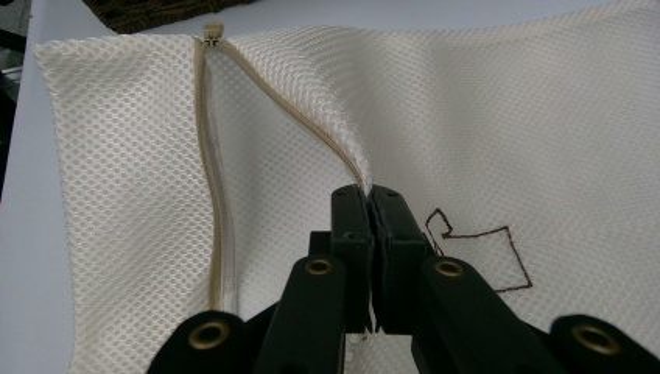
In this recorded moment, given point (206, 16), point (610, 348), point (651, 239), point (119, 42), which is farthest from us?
point (206, 16)

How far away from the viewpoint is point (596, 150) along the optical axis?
19.7cm

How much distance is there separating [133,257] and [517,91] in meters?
0.24

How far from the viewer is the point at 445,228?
18.8 centimetres

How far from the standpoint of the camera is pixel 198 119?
153mm

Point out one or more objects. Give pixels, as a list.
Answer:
- mesh bag [125, 194]

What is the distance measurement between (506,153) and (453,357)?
17.9cm

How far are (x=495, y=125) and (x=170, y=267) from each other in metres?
0.20

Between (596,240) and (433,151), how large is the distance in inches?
3.81

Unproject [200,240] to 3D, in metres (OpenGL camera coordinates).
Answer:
(-0.061, -0.026, -0.160)

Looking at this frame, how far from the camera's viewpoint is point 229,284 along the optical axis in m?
0.16

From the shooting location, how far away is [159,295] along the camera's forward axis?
0.495ft

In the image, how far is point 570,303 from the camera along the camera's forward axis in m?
0.17

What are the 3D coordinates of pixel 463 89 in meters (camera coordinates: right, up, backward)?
(0.087, 0.063, -0.219)

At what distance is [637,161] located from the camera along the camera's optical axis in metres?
0.19

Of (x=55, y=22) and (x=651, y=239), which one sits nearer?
(x=651, y=239)

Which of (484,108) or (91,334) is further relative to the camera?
(484,108)

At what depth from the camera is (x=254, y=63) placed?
0.502ft
